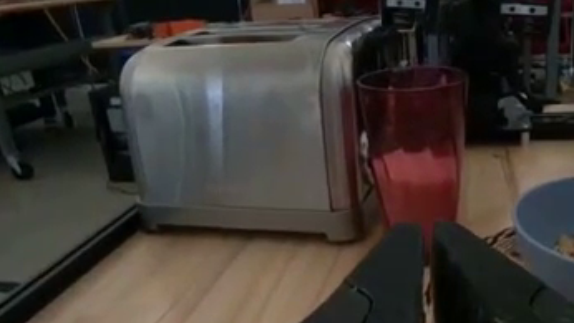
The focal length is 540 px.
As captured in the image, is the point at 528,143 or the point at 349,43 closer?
the point at 349,43

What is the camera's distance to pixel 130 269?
20.42 inches

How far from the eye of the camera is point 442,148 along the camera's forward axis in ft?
1.356

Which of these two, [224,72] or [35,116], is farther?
[35,116]

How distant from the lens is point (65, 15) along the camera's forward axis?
415.4 cm

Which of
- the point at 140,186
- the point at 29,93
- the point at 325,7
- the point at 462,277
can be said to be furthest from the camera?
the point at 29,93

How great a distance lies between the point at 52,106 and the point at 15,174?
1.147 m

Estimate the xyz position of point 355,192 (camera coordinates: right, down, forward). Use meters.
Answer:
(0.065, 0.029, 0.497)

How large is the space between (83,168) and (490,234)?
350.6cm

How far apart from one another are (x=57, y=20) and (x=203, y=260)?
4.055 meters

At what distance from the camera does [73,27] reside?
13.888ft

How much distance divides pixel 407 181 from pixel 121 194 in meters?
2.902

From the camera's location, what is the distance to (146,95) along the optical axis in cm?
53.7

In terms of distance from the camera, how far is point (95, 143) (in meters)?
4.169

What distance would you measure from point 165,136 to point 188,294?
157 millimetres

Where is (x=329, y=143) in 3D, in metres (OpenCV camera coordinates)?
(0.039, -0.016, 0.480)

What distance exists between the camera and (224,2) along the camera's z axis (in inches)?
196.42

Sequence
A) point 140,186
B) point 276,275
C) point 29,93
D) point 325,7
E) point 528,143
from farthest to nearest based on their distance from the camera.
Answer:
1. point 29,93
2. point 325,7
3. point 528,143
4. point 140,186
5. point 276,275

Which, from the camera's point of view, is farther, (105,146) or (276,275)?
(105,146)

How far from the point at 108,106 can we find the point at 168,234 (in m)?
2.831

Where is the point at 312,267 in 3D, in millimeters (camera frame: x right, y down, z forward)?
(24, 92, 473)

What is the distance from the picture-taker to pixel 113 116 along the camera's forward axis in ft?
10.692

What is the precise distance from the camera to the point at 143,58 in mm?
547
